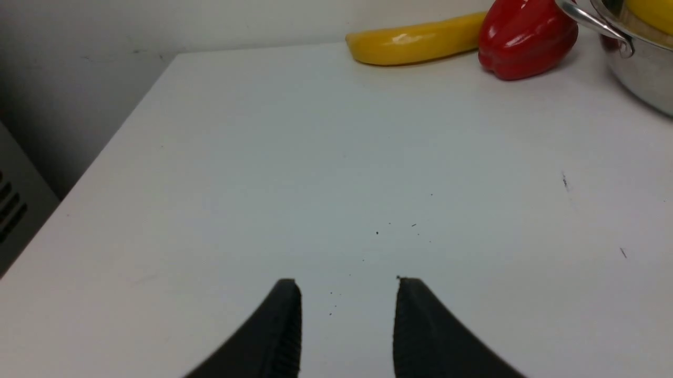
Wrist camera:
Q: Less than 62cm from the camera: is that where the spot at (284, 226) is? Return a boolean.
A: True
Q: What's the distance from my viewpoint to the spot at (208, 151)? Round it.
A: 41cm
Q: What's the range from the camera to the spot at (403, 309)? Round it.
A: 10cm
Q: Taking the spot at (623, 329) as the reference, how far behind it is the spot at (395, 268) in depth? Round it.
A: 5cm
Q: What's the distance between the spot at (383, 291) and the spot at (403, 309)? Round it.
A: 18cm
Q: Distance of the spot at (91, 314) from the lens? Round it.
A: 29cm
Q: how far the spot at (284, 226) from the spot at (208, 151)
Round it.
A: 12cm
